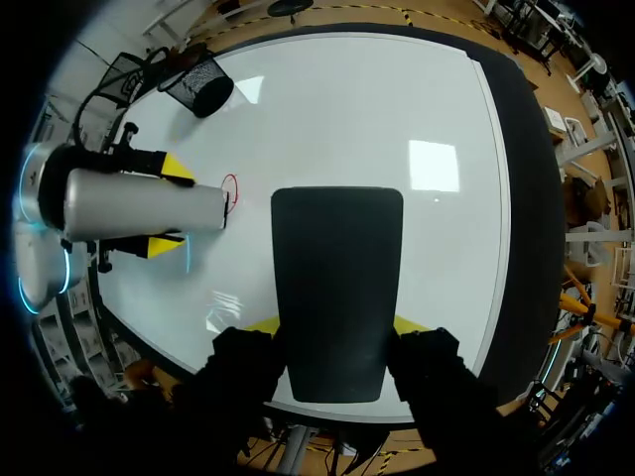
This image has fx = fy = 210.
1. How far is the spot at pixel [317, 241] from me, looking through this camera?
It's 3.1 inches away.
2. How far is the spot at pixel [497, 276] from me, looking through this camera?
It's 7.4 inches away.
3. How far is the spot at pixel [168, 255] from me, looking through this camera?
It's 9.7 inches away.
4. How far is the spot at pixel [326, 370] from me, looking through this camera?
It's 3.5 inches away.
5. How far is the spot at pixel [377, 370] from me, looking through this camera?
It's 3.5 inches away.
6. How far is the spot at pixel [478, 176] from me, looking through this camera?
It's 7.6 inches away.
